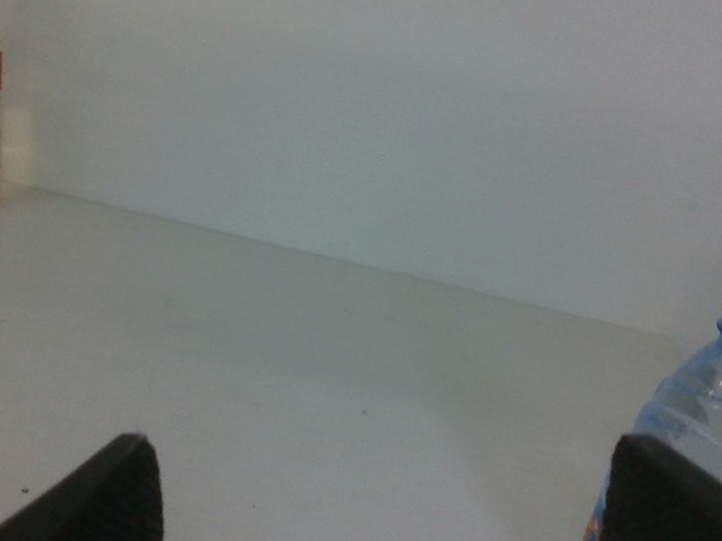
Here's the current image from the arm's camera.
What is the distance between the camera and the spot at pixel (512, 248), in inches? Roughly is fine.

Approx. 25 in

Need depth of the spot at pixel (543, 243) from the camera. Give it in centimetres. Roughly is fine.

Approx. 63 cm

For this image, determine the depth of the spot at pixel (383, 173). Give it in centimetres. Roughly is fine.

Approx. 63 cm

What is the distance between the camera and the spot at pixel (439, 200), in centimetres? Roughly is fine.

Approx. 63 cm

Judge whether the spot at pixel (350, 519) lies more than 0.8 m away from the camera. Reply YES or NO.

NO

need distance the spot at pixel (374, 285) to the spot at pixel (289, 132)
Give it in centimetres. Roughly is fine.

Approx. 14 cm

